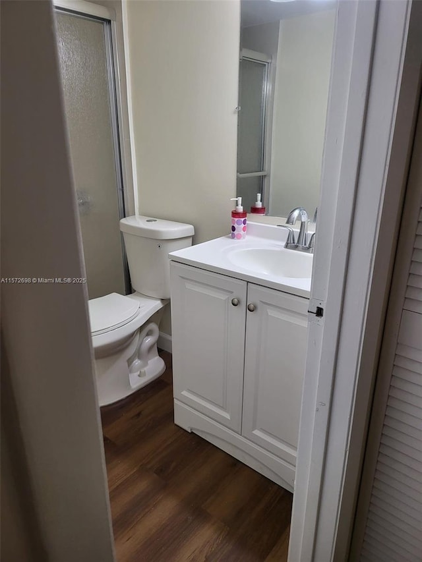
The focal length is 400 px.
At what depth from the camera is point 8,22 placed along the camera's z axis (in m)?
0.20

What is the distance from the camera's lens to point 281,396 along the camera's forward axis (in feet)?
4.58

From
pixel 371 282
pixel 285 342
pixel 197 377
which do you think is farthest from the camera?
pixel 197 377

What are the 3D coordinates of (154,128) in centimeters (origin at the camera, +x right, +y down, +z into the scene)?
(-29, -79, 204)

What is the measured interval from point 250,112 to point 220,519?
62.9 inches

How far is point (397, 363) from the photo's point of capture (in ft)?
2.64

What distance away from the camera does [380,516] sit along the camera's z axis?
0.92 meters

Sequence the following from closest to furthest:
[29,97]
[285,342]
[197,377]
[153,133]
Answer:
1. [29,97]
2. [285,342]
3. [197,377]
4. [153,133]

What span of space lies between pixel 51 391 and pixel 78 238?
0.11 m

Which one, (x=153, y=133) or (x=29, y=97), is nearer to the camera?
(x=29, y=97)

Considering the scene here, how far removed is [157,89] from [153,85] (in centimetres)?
3

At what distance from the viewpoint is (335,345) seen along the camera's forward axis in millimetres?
819

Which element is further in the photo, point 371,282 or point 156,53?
point 156,53

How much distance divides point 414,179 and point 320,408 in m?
0.51

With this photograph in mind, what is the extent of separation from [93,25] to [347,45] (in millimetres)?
1729

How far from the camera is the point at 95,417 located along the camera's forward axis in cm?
31

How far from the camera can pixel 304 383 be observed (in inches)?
35.7

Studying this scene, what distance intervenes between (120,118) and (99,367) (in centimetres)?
131

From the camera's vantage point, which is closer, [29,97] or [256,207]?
[29,97]

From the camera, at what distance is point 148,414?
6.25ft

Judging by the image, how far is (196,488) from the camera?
59.4 inches

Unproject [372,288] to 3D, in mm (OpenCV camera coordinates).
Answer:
(305, 14, 747)

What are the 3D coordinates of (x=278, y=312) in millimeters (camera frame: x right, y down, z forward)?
(225, 105, 1319)
